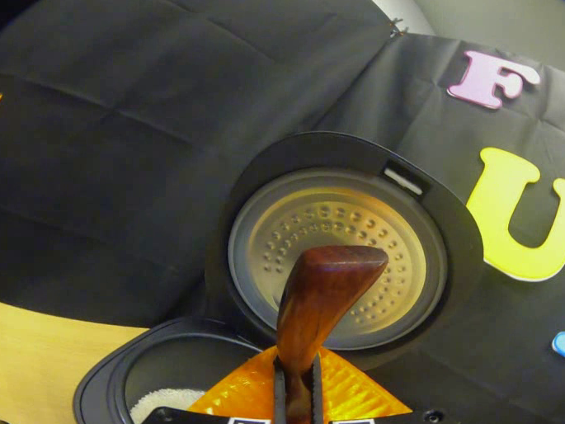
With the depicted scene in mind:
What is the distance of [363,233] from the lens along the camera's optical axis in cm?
17.8

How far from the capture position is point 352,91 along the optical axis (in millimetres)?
847

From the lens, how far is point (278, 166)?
187mm

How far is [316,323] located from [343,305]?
1.3 cm

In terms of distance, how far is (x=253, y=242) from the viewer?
22.0cm

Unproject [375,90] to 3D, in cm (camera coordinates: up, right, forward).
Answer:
(50.0, 31.9, 80.9)

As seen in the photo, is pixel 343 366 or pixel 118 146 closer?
pixel 343 366

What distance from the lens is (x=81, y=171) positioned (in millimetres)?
522

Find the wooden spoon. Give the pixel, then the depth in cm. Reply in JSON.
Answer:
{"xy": [318, 296], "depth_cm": 8.2}

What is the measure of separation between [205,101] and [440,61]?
867 mm

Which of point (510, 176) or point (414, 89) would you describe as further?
point (414, 89)

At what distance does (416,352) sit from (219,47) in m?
1.048

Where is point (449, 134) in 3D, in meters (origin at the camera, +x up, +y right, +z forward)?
(0.269, 0.473, 0.622)

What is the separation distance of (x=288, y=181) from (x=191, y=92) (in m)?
0.606

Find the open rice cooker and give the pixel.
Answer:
[166,383]

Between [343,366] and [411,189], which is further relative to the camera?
[411,189]

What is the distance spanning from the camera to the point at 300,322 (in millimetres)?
87

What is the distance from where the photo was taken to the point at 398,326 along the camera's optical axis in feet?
0.581

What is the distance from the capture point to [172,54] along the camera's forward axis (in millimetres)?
540
